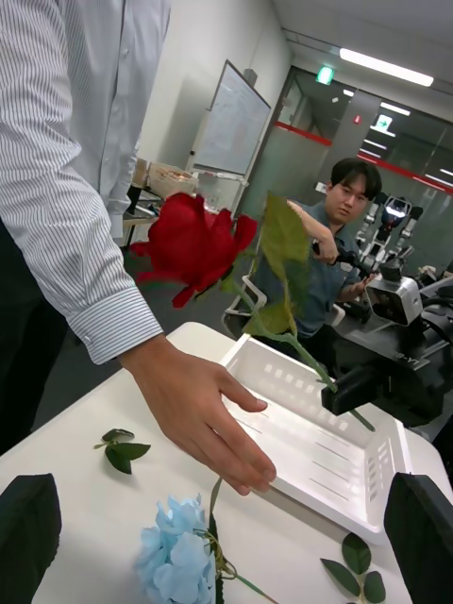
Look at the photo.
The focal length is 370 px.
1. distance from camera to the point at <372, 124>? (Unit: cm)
Around 525.7 centimetres
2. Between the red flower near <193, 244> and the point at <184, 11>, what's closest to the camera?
The red flower near <193, 244>
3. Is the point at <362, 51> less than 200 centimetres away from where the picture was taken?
No
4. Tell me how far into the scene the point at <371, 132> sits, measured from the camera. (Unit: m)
Around 5.294 metres
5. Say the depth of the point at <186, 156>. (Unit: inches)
Around 148.2 inches
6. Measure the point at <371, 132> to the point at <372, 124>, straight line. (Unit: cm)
Around 11.2 centimetres
